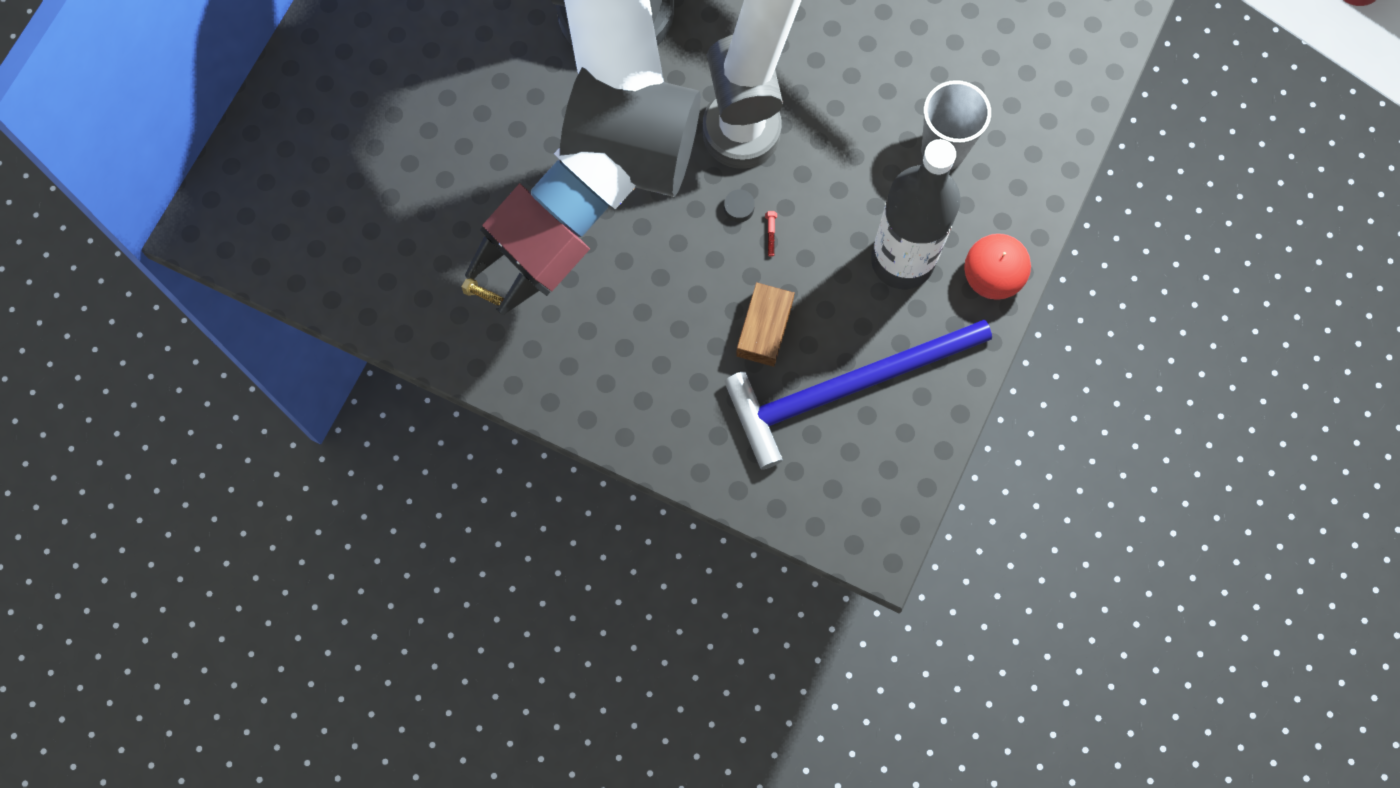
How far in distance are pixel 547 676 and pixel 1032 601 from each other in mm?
833

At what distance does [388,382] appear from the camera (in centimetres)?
280.1

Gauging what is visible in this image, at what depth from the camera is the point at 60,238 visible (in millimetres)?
2873

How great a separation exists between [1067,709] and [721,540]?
0.645m

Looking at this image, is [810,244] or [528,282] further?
[810,244]

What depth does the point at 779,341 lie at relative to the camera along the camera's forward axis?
5.910 ft

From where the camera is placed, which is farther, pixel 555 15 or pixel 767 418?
pixel 555 15

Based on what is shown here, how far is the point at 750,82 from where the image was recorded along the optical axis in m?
1.718

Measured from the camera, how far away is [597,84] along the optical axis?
5.149 ft

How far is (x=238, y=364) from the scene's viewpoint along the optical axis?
2.309m

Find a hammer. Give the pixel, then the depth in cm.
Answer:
(838, 387), 179.6 cm

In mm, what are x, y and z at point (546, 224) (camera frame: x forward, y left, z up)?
(1598, 155, 171)

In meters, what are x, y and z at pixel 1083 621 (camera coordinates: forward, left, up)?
(2.688, -0.651, -0.386)

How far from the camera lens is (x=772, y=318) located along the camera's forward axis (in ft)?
5.934

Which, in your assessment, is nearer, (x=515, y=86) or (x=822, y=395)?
(x=822, y=395)

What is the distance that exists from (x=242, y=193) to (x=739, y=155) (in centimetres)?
59.3

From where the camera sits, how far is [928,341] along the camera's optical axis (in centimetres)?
181.7

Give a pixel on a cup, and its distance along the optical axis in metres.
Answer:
[955, 117], 1.869 metres

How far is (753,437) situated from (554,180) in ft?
1.267
